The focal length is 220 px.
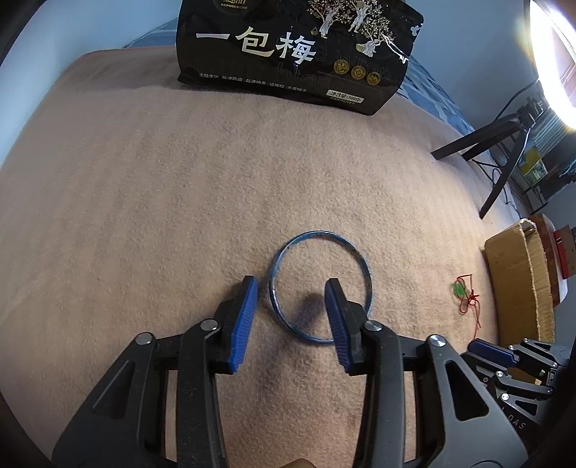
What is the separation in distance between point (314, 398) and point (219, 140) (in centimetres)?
18.7

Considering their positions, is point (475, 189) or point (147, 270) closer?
point (147, 270)

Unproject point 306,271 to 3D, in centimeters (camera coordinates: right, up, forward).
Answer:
(1.0, -2.6, 13.1)

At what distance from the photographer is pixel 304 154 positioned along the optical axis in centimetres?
17.3

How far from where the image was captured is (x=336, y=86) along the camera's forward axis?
0.194m

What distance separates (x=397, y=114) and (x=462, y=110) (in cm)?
176.0

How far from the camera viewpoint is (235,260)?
0.401 feet

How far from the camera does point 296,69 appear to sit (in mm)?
174

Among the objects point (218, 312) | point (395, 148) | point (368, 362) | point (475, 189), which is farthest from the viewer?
point (475, 189)

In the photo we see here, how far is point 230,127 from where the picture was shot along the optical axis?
164 mm

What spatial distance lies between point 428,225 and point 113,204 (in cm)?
25.8

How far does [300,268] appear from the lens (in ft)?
0.430

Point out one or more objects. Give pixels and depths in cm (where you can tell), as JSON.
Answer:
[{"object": "black bag", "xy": [288, 54], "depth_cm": 15.9}, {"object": "blue bangle", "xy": [320, 288]}]

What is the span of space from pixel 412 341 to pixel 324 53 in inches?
9.16

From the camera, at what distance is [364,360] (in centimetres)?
6.4

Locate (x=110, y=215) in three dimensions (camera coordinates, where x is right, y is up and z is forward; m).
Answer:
(-0.115, 0.007, 0.108)

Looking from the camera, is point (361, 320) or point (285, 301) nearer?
point (361, 320)

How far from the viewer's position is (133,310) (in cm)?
9.2
